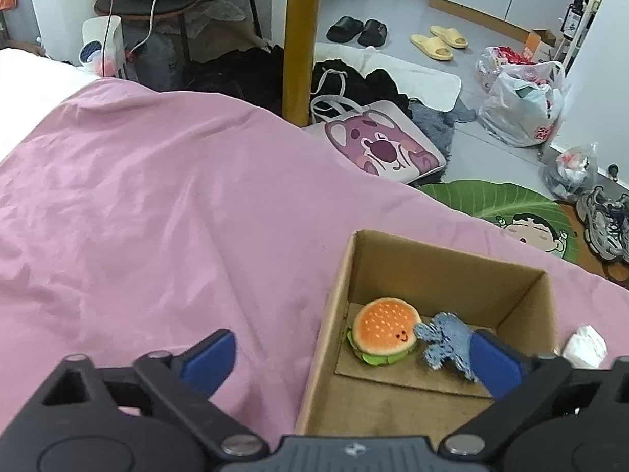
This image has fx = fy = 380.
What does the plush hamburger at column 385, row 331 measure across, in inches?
About 2.4 in.
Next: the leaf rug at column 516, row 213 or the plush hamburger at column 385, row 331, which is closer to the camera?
The plush hamburger.
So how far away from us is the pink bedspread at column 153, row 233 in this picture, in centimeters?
About 34.4 cm.
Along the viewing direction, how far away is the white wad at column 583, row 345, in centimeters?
About 30.6 cm.
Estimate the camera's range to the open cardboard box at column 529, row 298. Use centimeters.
About 27.8 cm.
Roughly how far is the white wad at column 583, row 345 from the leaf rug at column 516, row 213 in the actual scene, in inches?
About 32.8 in.
